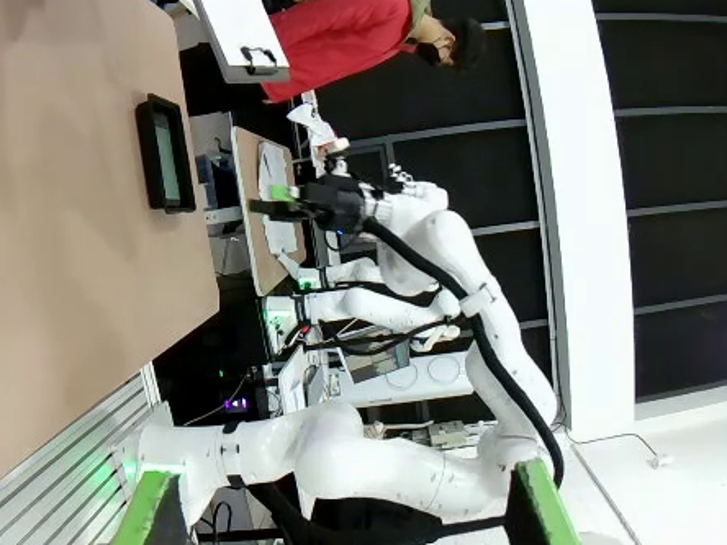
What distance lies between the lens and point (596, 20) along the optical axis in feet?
14.370

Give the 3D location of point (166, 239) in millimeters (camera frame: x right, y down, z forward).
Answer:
(-311, -54, 903)

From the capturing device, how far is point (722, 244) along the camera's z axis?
4.624 meters

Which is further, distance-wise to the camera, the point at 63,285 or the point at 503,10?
the point at 503,10

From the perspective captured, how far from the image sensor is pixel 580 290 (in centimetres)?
456.3

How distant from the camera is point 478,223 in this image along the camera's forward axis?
15.782 feet

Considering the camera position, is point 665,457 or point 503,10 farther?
point 503,10

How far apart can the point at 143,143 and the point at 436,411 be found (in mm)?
4623

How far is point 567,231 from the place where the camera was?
4517 mm

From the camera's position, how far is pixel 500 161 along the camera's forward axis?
15.482 ft

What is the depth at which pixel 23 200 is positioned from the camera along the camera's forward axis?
0.522m

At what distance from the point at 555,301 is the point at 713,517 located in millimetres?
2152

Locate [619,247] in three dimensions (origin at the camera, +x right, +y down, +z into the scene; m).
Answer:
(2.079, -0.220, 4.518)

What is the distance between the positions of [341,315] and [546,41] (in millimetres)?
3384

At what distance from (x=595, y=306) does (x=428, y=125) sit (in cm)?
199.8

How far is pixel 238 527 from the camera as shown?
3.114 meters

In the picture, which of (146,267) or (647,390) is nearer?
(146,267)
